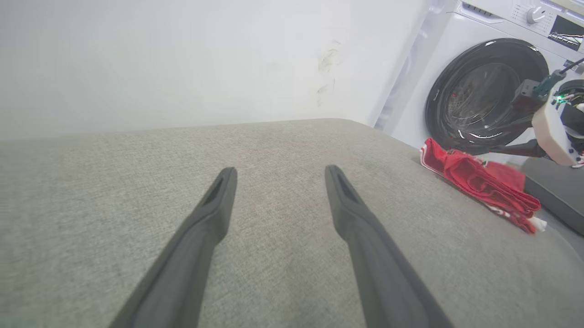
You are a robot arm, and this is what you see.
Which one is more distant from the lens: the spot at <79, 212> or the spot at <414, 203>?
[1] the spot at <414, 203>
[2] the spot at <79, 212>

1

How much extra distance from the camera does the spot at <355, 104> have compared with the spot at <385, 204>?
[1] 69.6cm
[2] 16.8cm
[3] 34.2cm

1

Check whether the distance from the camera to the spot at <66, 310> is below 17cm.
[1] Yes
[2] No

1

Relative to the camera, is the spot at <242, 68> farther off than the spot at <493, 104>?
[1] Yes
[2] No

2

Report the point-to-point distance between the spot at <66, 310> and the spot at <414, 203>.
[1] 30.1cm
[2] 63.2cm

1

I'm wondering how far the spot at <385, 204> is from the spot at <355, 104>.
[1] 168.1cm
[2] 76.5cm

2

